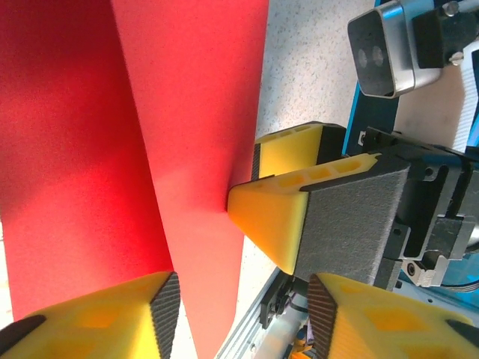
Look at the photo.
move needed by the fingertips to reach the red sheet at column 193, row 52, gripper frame The fingertips need to go 2 cm left, 7 cm up and 4 cm forward.
